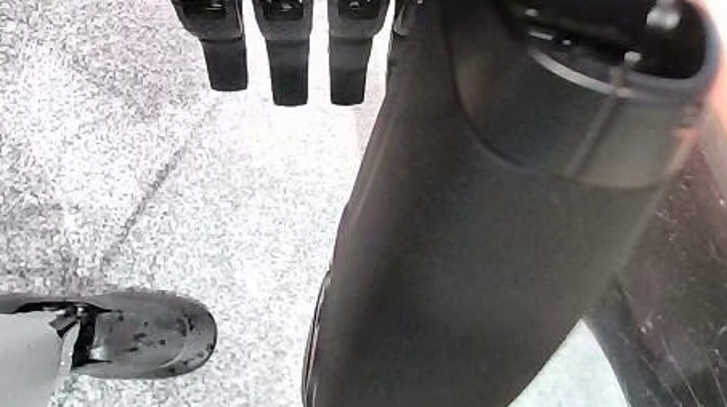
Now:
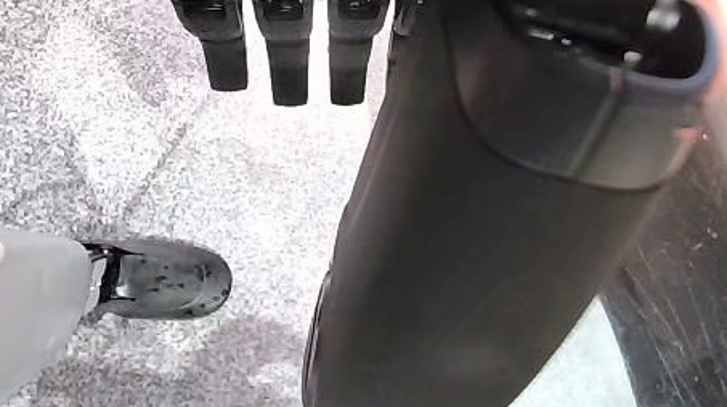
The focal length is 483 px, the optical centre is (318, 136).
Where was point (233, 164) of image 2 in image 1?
[218, 206]
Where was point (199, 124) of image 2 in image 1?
[182, 164]
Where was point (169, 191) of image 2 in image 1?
[149, 238]
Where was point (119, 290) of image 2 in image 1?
[94, 353]
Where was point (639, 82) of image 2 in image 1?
on the gripper
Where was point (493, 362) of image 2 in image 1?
on the gripper
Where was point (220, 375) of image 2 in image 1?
out of view
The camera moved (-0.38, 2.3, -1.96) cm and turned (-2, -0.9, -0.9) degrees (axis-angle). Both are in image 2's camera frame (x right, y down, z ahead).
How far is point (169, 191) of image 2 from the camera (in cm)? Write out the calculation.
In image 1: (149, 238)
Lens distortion: small
With the camera's turn undone = (149, 238) rotated by (2, 0.9, 0.9) degrees = (157, 217)
Disparity in y = 217 - 191 = 26 px
Pixels from centre = 217 - 136 = 81 px
Depth = (focal length * move down - pixels from centre * move ahead) / disparity = (483 * 2.3 - 81 * (-1.96)) / 26 = (1110.9 - (-158.76)) / 26 = 1269.66 / 26 = 48.8 cm
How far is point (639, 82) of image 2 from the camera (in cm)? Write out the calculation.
In image 1: it moves with the camera, so can't triangulate
Depth: about 4.6 cm
